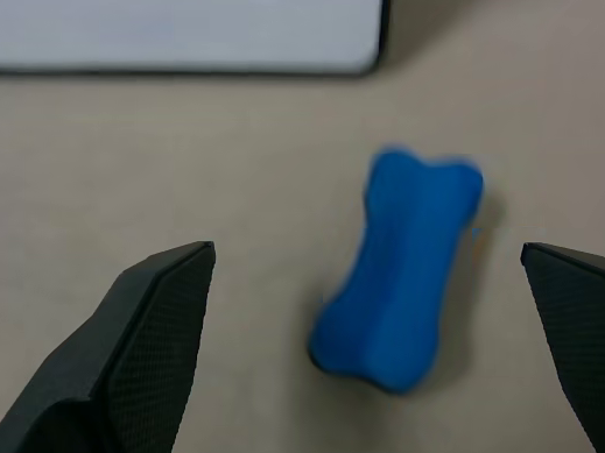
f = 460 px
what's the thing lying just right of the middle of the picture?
it's a blue bone-shaped object, possibly an eraser.

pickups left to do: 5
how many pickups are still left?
there are 5 pickups left.

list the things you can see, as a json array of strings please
["blue bone-shaped object", "flat white object with a black edge", "left gripper finger", "right gripper finger", "beige surface"]

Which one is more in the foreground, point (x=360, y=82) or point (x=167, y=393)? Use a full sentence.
Comparing point (x=360, y=82) with point (x=167, y=393), the nearer to the camera is point (x=167, y=393).

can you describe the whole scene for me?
a blue, bone-shaped object lies on a plain beige surface between two dark gripper fingers. part of a flat white thing with a black edge shows at the top left. the picture is a bit blurry.

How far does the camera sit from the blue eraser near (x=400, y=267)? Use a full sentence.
The distance between the camera and the blue eraser near (x=400, y=267) comes out to 13.2 centimeters.

